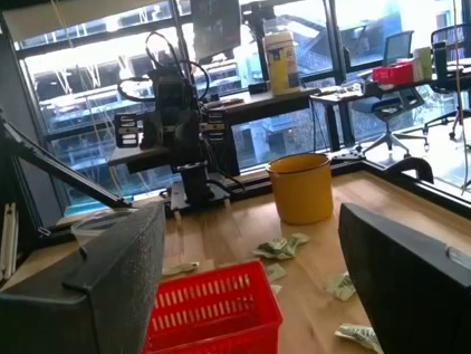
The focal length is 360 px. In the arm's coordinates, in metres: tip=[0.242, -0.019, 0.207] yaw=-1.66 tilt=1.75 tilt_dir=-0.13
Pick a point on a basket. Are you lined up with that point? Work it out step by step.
Basket: at (211, 304)
Where the gripper would land if lowered straight down: below the image
Offset right in the image ~ -0.066 m
Offset up in the image ~ 0.270 m
Image right, in the arm's axes = (cos(yaw), sin(yaw)) = (cos(-1.66), sin(-1.66)) = (-0.089, -0.996)
Image up, in the arm's axes = (-sin(yaw), cos(yaw)) = (0.996, -0.089)
Move = offset right * image right + offset up * image up = -0.066 * (-0.089, -0.996) + 0.270 * (0.996, -0.089) = (0.275, 0.042) m
Goal = tip + move = (0.242, -0.019) + (0.275, 0.042) = (0.517, 0.023) m
Length of the move = sqrt(0.275**2 + 0.042**2) = 0.278 m
Lined up (within 0.02 m)? 0.278 >= 0.02, so no
